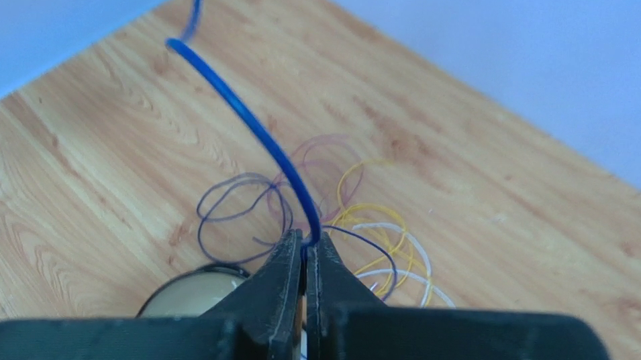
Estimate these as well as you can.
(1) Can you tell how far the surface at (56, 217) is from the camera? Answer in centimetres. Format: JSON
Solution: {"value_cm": 47.2}
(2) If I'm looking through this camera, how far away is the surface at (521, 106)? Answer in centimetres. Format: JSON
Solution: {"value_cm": 58.1}
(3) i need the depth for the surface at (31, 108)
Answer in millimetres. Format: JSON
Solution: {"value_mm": 548}
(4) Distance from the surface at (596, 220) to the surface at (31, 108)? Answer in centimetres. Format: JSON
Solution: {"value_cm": 71.5}
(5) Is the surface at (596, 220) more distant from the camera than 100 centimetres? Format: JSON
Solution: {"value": false}
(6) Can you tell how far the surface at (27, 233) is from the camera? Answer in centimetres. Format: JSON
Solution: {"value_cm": 46.1}
